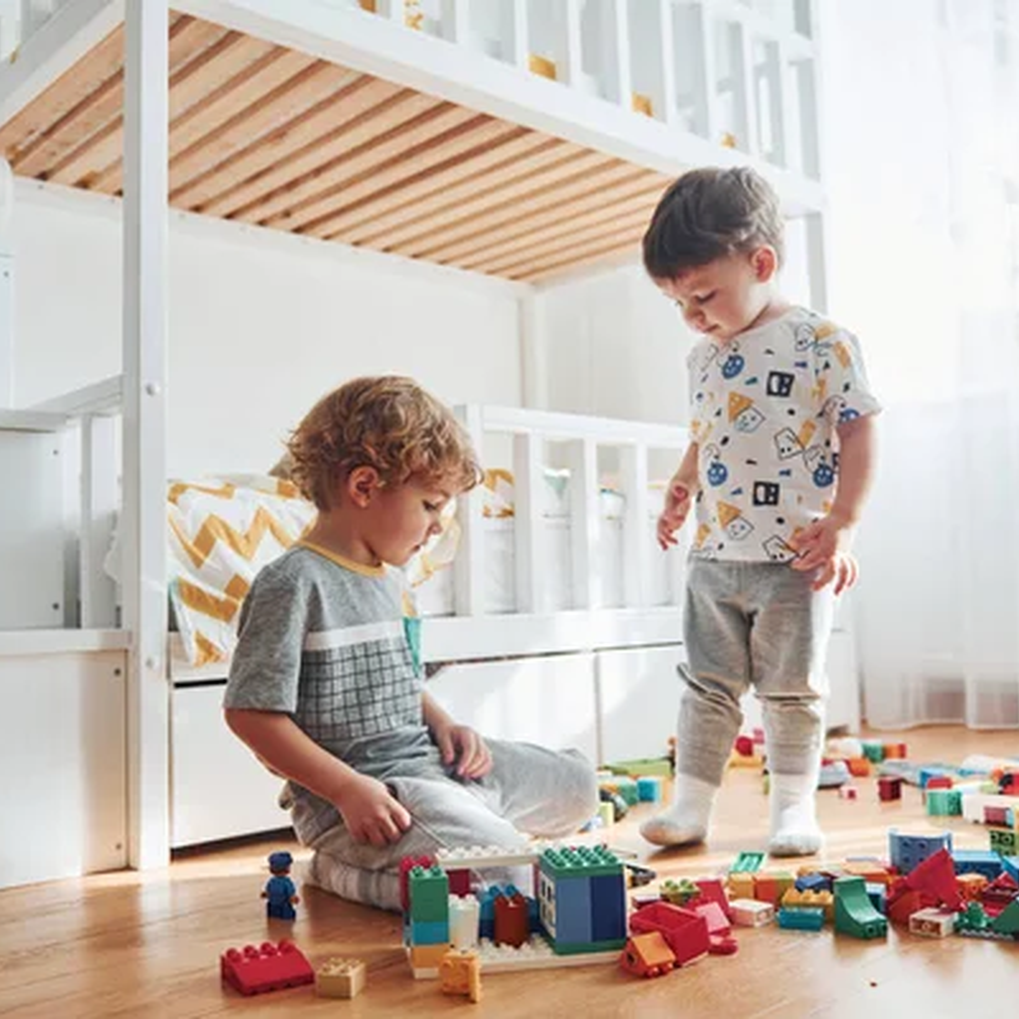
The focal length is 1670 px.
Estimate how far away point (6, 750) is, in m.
1.79
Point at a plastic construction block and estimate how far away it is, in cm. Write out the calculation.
Position in the image: (266, 969)
Endpoints: (222, 969), (309, 966)
Size in the image = √((309 − 222)² + (969 − 966)²) = 87 px
Physical size ≈ 7.4 cm
Distance from the camera = focal length × physical size / size in the image = 1670 × 7.4 / 87 = 142.0 cm
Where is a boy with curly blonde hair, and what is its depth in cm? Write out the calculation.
Position in the image: (368, 658)
Endpoints: (337, 393), (398, 908)
Size in the image = √((398 − 337)² + (908 − 393)²) = 519 px
Physical size ≈ 53.2 cm
Distance from the camera = focal length × physical size / size in the image = 1670 × 53.2 / 519 = 171.2 cm
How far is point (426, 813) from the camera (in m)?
1.61
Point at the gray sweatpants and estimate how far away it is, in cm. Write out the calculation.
Position in the image: (462, 816)
Endpoints: (317, 869), (592, 770)
Size in the image = √((592 − 317)² + (869 − 770)²) = 292 px
Physical size ≈ 30.0 cm
Distance from the camera = focal length × physical size / size in the image = 1670 × 30.0 / 292 = 171.6 cm
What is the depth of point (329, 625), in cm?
169.5
